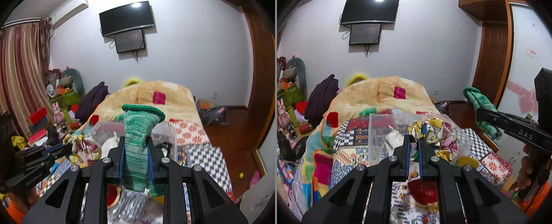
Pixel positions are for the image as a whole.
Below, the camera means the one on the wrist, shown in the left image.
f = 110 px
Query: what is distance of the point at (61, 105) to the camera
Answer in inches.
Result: The point at (61, 105) sits about 54.6 inches away.
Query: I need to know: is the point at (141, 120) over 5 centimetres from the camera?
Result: Yes.
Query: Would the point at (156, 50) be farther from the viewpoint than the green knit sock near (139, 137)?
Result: Yes.
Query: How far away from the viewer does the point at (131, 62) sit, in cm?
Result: The point at (131, 62) sits about 135.8 centimetres away.
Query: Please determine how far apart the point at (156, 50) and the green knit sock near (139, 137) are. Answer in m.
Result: ~1.432 metres
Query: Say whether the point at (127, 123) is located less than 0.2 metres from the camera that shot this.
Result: Yes.
